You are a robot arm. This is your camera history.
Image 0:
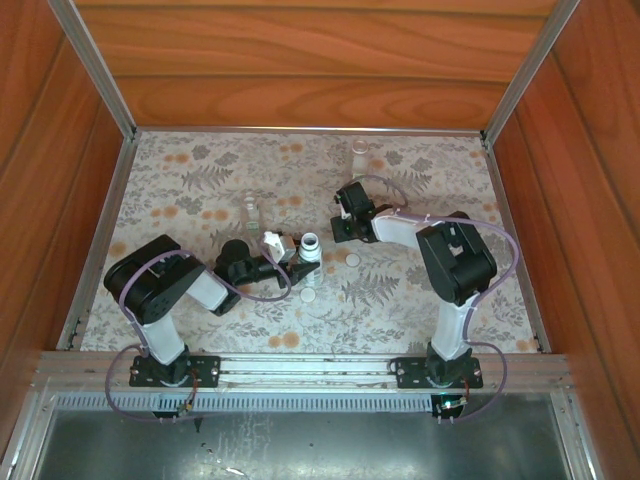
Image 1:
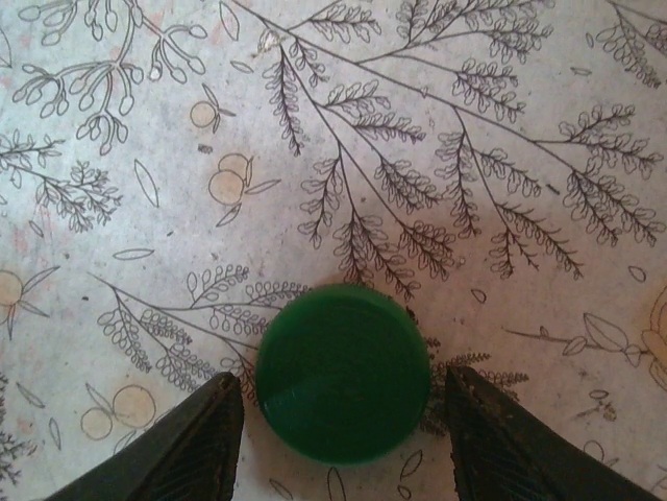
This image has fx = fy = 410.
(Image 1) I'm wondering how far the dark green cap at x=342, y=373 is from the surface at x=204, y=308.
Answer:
0.040 m
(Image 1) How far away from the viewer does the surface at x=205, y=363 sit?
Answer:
0.102 m
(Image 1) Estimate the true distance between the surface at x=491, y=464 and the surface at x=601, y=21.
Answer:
0.106 m
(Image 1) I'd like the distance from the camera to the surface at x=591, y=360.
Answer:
0.095 m
